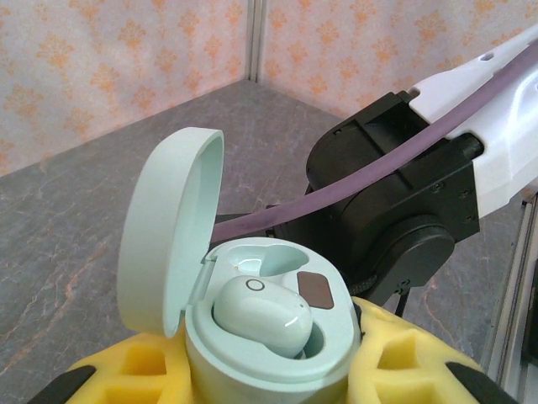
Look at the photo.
the earbud width estimate:
0.5 inches
the charging case camera distance:
2.8 inches
true length of the earbud:
0.9 inches
